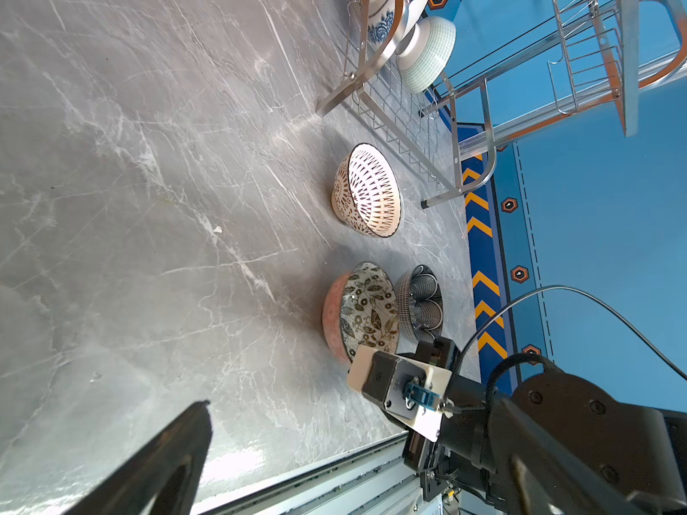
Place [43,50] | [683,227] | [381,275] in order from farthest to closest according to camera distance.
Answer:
[683,227] → [381,275] → [43,50]

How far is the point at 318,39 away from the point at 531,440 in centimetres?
48.9

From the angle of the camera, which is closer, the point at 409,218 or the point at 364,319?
the point at 364,319

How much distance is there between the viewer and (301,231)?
0.33m

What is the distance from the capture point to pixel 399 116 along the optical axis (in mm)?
581

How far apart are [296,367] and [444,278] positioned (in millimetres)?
429

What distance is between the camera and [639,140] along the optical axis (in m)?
0.66

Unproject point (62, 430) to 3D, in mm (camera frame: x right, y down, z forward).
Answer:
(-157, 91, 168)

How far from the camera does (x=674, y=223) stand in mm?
589

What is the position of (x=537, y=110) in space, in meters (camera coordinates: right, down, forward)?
(0.561, -0.398, 0.808)

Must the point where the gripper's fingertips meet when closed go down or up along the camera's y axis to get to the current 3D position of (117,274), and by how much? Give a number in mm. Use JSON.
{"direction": "up", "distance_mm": 39}

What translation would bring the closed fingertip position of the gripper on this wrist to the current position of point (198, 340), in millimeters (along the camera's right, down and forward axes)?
(-115, 11, 132)

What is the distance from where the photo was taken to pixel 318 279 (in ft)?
1.10

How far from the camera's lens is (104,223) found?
0.20 m

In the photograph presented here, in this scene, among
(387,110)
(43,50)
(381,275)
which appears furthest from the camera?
(387,110)

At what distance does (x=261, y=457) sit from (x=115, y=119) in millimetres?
271

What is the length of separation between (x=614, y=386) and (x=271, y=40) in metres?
0.87

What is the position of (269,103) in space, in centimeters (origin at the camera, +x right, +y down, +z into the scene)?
(-8.2, -16.1, 32.2)

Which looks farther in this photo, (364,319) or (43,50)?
(364,319)

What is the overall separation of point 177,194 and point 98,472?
0.18 m

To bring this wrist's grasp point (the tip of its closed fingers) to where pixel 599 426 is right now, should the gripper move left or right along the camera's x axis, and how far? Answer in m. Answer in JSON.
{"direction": "right", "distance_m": 0.132}

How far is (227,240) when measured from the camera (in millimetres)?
259

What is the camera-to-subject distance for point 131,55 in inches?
8.83

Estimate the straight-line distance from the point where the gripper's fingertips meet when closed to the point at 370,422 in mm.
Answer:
304

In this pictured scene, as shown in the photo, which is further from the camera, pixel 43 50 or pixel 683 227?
pixel 683 227

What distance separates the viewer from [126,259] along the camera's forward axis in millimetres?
202

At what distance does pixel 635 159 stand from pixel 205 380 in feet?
3.15
